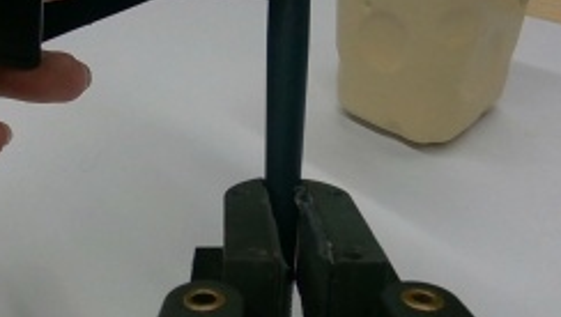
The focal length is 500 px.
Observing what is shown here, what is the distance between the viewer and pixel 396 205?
0.26 metres

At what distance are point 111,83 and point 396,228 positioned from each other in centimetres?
25.1

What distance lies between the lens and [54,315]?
0.22 m

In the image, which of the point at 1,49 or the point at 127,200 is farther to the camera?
the point at 127,200

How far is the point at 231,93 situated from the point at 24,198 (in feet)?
0.52

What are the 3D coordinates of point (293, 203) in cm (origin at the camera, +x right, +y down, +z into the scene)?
(0.2, 0.8, 8.6)

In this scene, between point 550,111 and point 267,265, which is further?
point 550,111

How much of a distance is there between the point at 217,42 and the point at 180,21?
0.208 feet

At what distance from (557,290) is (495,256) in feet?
0.09

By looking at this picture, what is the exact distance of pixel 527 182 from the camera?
0.27m

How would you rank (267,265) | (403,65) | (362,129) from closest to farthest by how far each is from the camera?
(267,265)
(403,65)
(362,129)

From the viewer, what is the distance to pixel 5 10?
144mm

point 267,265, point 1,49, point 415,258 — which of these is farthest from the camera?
point 415,258

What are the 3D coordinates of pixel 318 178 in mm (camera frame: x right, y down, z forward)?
(21, 11, 284)

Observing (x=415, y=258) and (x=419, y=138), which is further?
(x=419, y=138)

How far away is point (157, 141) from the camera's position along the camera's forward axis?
32.2 cm

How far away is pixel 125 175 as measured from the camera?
297mm

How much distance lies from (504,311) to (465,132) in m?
0.13

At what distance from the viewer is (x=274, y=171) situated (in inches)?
3.42

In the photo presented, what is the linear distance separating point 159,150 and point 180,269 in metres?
0.10

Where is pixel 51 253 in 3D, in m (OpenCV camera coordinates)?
(-0.120, 0.050, 0.250)

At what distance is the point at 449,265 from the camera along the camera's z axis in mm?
230

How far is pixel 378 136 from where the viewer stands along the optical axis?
310mm
